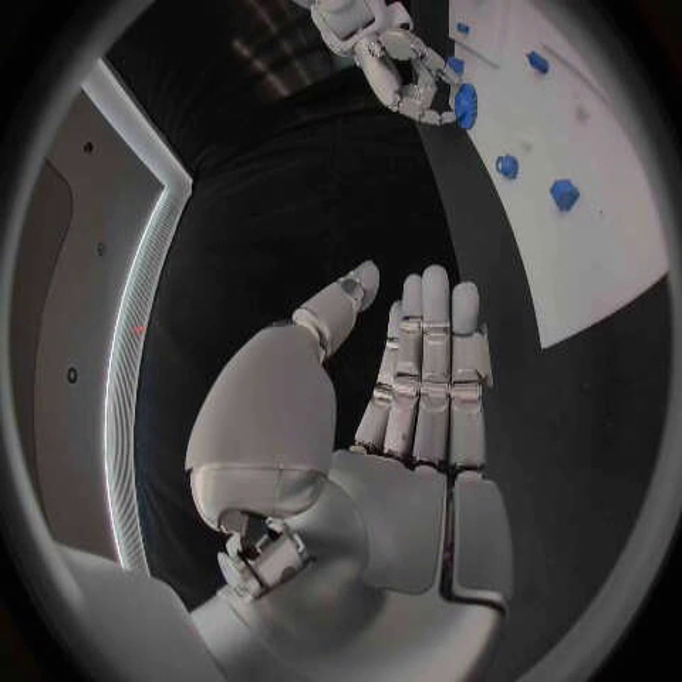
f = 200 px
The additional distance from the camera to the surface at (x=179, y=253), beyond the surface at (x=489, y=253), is 79.2 centimetres.
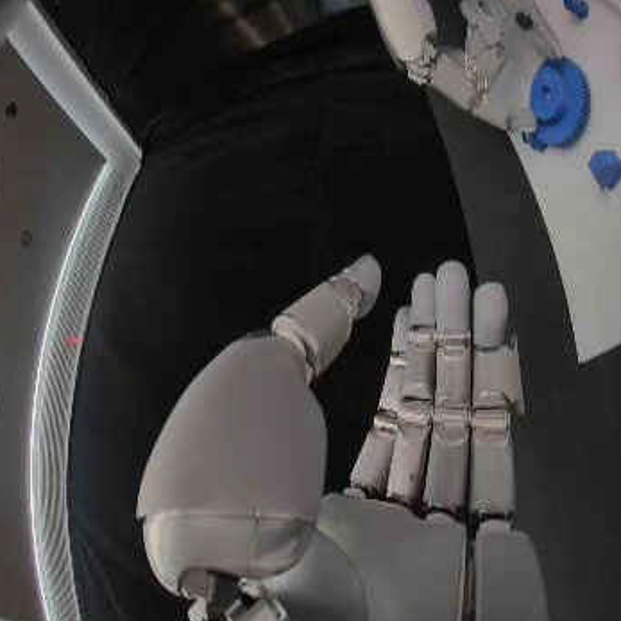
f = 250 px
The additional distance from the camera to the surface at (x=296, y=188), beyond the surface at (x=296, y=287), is 16.9 centimetres.
